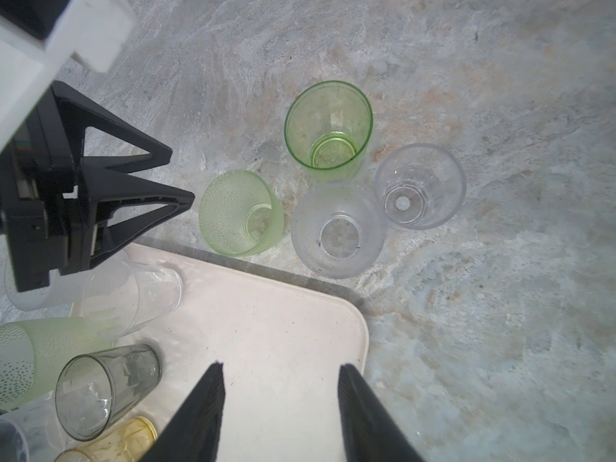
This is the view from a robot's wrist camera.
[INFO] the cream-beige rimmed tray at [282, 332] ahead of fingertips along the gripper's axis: 144 millimeters
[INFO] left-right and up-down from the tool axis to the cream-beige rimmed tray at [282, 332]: 2 millimeters right, then 133 millimeters down
